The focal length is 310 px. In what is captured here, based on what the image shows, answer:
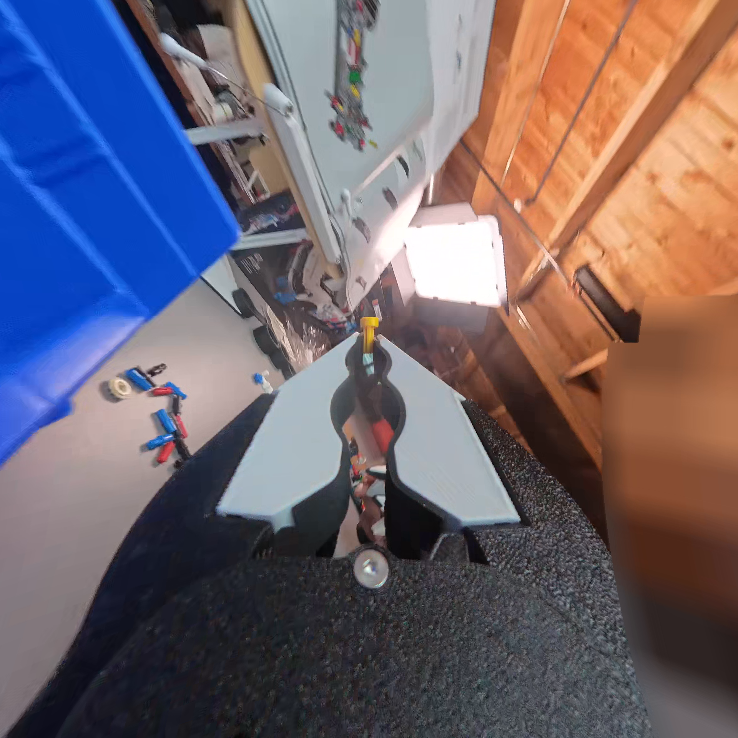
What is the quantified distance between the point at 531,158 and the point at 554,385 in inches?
102.14

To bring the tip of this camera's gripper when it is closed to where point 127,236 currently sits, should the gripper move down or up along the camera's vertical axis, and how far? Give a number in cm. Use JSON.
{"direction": "up", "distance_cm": 3.4}

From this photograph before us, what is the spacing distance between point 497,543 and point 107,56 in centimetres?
16.6

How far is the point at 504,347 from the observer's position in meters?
4.732

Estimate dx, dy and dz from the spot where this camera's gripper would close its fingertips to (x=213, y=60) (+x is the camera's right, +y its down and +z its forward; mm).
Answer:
(-936, -1847, 1715)

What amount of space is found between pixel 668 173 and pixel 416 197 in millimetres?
2885

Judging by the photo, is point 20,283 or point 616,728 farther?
point 20,283

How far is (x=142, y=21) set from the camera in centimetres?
104.7

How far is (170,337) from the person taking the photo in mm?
244

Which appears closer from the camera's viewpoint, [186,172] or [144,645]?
[144,645]

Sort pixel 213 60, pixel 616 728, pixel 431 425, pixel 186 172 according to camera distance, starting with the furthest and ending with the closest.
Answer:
pixel 213 60
pixel 186 172
pixel 431 425
pixel 616 728

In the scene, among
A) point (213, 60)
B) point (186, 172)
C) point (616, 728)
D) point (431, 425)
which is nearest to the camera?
point (616, 728)

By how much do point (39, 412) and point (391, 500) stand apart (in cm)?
8.5

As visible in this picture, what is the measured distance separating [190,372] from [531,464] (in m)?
0.253

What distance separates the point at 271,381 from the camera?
456mm

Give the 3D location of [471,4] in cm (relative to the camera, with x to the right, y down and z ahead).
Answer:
(13.7, -48.9, 41.5)

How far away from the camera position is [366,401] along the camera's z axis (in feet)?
7.778

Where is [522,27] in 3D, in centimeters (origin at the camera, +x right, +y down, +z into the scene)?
(120.8, -268.2, 242.9)

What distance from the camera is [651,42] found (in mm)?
2006

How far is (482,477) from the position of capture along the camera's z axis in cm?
7.2

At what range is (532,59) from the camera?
2.645m

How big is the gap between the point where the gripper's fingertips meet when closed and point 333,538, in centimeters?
29.1

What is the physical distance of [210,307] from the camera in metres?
0.351

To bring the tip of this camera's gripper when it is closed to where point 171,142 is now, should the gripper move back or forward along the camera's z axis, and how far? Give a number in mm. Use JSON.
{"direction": "back", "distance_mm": 48}

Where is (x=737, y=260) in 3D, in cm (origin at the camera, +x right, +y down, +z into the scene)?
(245.8, -72.4, 206.6)

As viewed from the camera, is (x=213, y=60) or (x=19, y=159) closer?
(x=19, y=159)

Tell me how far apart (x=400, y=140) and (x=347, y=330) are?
0.518 meters
